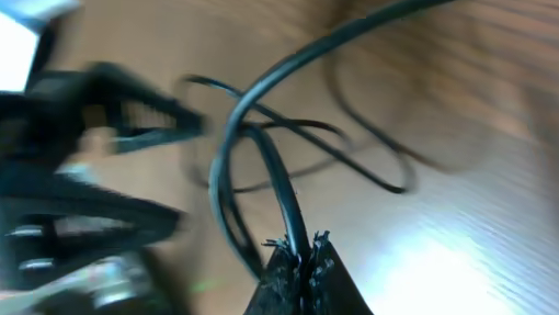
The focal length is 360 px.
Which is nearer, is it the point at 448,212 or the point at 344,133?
the point at 448,212

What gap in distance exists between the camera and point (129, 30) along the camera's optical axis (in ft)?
2.51

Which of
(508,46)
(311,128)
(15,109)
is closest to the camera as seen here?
(15,109)

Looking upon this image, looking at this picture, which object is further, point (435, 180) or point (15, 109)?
point (435, 180)

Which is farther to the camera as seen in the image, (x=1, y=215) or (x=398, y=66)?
(x=398, y=66)

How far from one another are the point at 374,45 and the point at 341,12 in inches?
2.18

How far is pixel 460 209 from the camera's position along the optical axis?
24.5 cm

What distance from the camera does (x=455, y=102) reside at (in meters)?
0.25

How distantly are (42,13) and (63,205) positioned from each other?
8.1 cm

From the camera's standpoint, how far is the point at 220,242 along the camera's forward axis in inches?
18.27

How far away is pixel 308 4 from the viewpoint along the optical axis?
36.6 cm

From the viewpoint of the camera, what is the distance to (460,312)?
242 mm

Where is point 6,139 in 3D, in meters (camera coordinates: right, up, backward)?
(-0.134, 0.009, -0.177)

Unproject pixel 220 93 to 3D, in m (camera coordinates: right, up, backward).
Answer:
(-0.079, 0.086, -0.482)

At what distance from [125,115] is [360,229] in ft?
0.68

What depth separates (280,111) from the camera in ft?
1.28

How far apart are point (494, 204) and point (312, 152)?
6.63 inches

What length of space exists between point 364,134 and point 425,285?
0.421ft

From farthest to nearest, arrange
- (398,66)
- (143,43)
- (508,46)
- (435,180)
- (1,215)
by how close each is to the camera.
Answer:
(143,43), (398,66), (435,180), (508,46), (1,215)

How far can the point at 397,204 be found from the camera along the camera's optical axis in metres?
0.28

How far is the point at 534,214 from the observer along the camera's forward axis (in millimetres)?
212

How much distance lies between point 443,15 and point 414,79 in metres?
0.05

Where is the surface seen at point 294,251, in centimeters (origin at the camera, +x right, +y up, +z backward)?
(0.4, -2.3, -9.0)
